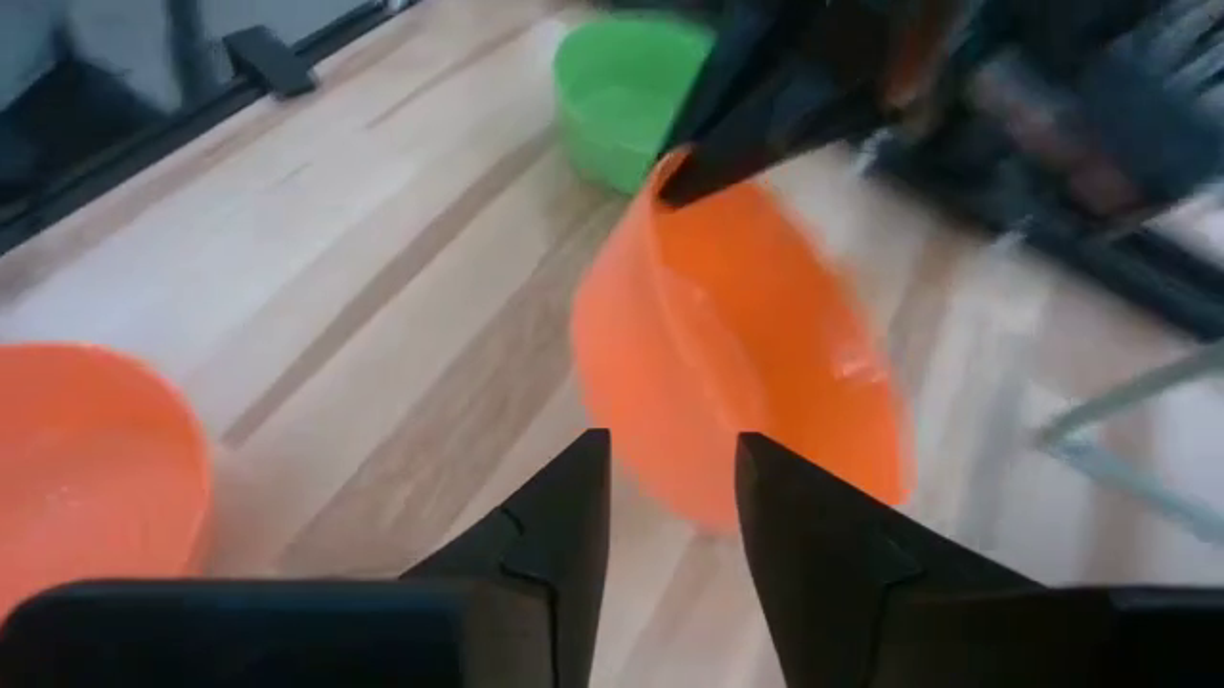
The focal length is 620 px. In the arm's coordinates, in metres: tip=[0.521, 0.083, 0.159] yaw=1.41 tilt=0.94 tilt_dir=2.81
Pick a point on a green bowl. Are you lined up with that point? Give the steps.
Green bowl: at (626, 64)
Spot straight below the gripper: (554, 612)
Offset right in the image ≈ 0.023 m
Offset up in the image ≈ 0.319 m
Image right, in the arm's axes = (cos(yaw), sin(yaw)) = (cos(1.41), sin(1.41)) = (0.160, 0.987)
Image up, in the arm's axes = (-sin(yaw), cos(yaw)) = (-0.987, 0.160)
Move = offset right · image right + offset up · image up = 0.023 · (0.160, 0.987) + 0.319 · (-0.987, 0.160) = (-0.311, 0.074) m
Goal = tip + move = (0.521, 0.083) + (-0.311, 0.074) = (0.210, 0.157) m
Length of the move = √((-0.311)² + 0.074²) = 0.320 m
Lined up (within 0.02 m)? 0.320 ≥ 0.02, so no
